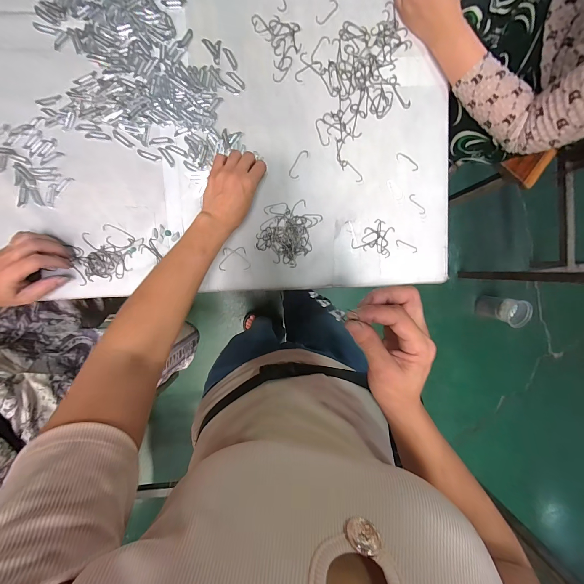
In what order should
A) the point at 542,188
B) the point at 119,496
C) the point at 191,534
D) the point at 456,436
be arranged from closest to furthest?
the point at 191,534
the point at 119,496
the point at 542,188
the point at 456,436

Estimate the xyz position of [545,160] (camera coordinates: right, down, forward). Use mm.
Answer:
(596, -310, 664)

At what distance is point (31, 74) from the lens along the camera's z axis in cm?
41.2

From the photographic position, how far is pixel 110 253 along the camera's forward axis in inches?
17.50

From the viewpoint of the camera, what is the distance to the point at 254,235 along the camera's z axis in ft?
1.524

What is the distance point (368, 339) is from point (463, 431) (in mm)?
1594

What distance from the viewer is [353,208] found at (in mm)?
475

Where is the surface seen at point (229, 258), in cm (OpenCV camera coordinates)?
(-10.3, -5.4, 46.1)

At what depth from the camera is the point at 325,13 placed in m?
0.444

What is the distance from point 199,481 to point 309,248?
0.357 m

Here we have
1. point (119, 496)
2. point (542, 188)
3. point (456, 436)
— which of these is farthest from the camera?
point (456, 436)

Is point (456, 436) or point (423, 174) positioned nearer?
point (423, 174)

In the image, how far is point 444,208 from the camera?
0.490 m

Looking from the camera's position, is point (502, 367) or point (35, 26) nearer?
point (35, 26)

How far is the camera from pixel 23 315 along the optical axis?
532 millimetres

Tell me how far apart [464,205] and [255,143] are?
1.161 meters

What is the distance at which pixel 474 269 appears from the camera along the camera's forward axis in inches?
52.77

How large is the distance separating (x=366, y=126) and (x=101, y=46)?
0.418 m

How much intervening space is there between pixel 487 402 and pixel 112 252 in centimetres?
176.5

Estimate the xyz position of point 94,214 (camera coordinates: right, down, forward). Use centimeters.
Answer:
(-30.8, -12.1, 44.1)

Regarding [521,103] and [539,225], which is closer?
[521,103]

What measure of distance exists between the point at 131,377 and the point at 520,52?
74.4 centimetres

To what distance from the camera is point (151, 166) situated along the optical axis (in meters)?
0.441
